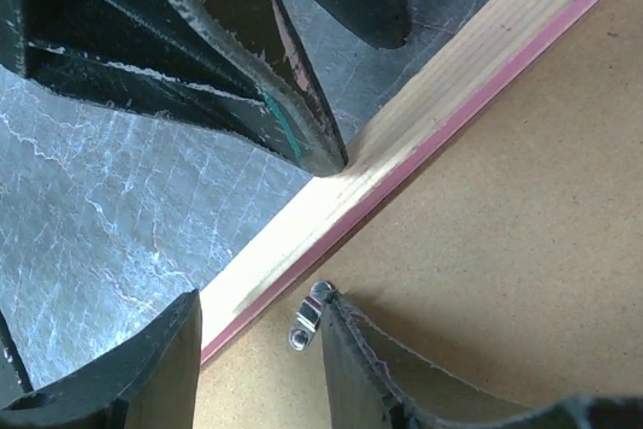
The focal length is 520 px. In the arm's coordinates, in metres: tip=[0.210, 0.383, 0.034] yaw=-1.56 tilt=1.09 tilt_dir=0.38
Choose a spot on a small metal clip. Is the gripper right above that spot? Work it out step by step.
Small metal clip: at (308, 313)
Where the gripper would land: (286, 301)
Gap right in the picture ≈ 0.008 m
Gap up in the picture ≈ -0.004 m
Picture right, in the arm's axes = (cos(yaw), sin(yaw)) = (cos(-1.56), sin(-1.56)) = (0.011, -1.000)
Picture up, in the arm's axes = (-sin(yaw), cos(yaw)) = (1.000, 0.011)
Move = gap right · picture right + gap up · picture up = 0.008 · (0.011, -1.000) + (-0.004) · (1.000, 0.011) = (-0.004, -0.008) m
Goal = tip + move = (0.210, 0.383) + (-0.004, -0.008) = (0.206, 0.375) m
Distance to move = √((-0.004)² + (-0.008)²) = 0.009 m
Lined up (within 0.02 m)? 0.009 < 0.02, so yes
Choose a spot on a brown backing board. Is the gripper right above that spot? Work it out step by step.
Brown backing board: at (564, 263)
Where the gripper would land: (286, 301)
Gap right in the picture ≈ 0.075 m
Gap up in the picture ≈ 0.009 m
Picture right, in the arm's axes = (cos(yaw), sin(yaw)) = (cos(-1.56), sin(-1.56)) = (0.011, -1.000)
Picture up, in the arm's axes = (-sin(yaw), cos(yaw)) = (1.000, 0.011)
Move = gap right · picture right + gap up · picture up = 0.075 · (0.011, -1.000) + 0.009 · (1.000, 0.011) = (0.010, -0.075) m
Goal = tip + move = (0.210, 0.383) + (0.010, -0.075) = (0.220, 0.308) m
Distance to move = √(0.010² + (-0.075)²) = 0.076 m
Lined up (within 0.02 m)? 0.076 ≥ 0.02, so no
